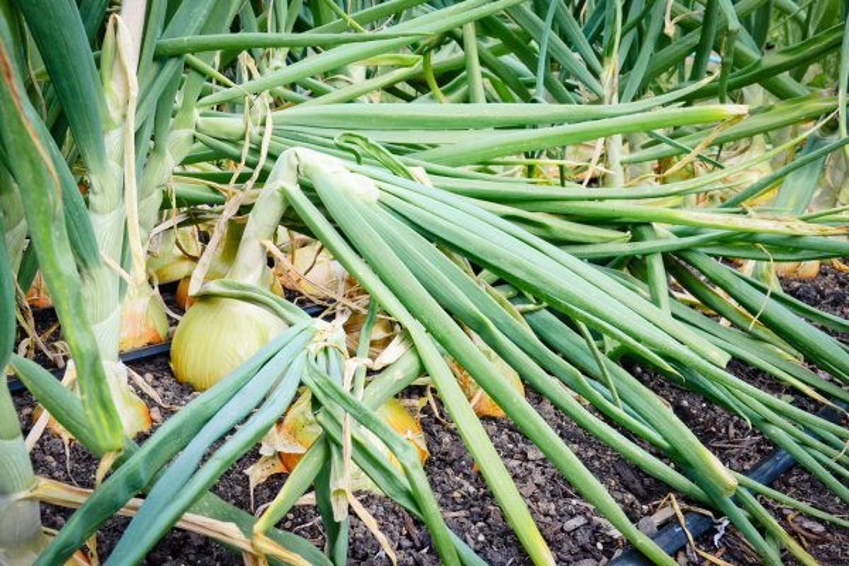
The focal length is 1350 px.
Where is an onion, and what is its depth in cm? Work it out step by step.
Position in the image: (220, 338)
Opposite edges: (171, 367), (268, 310)
Size in pixels = √((268 - 171)² + (367 - 310)²) = 113 px
True size ≈ 8.7 cm
Distance = focal length · true size / size in pixels = 1350 · 8.7 / 113 = 103.9 cm
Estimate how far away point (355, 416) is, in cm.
87.0
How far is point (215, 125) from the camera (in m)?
1.103
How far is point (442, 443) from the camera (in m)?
1.126
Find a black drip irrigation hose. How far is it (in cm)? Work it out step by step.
Position in the image: (142, 353)
Opposite edges: (9, 387), (323, 307)
Size in pixels = √((323 - 9)² + (387 - 307)²) = 324 px
True size ≈ 27.3 cm
Distance = focal length · true size / size in pixels = 1350 · 27.3 / 324 = 113.8 cm
